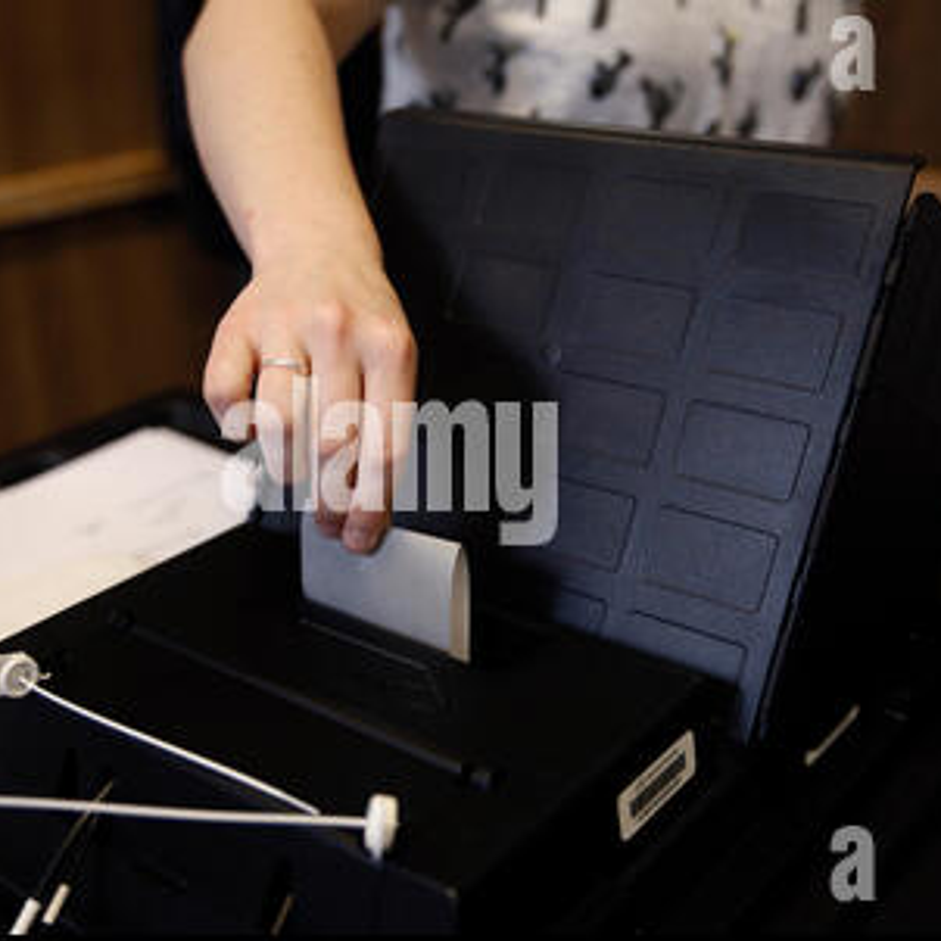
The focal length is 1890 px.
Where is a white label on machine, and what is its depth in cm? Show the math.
Pixel: (655, 786)
Opposite edges: (618, 830), (693, 736)
Size in pixels = sqrt((693 - 618)^2 + (830 - 736)^2) = 120 px
Actual size: about 4.7 cm
Depth = focal length * actual size / size in pixels = 1890 * 4.7 / 120 = 74.0 cm
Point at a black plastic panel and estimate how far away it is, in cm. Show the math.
Pixel: (649, 356)
Opposite edges: (549, 126), (755, 724)
Size in pixels = sqrt((755 - 549)^2 + (724 - 126)^2) = 632 px
Actual size: about 27.1 cm
Depth = focal length * actual size / size in pixels = 1890 * 27.1 / 632 = 81.0 cm
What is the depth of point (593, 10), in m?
1.054
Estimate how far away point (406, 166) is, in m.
0.903
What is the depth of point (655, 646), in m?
0.791
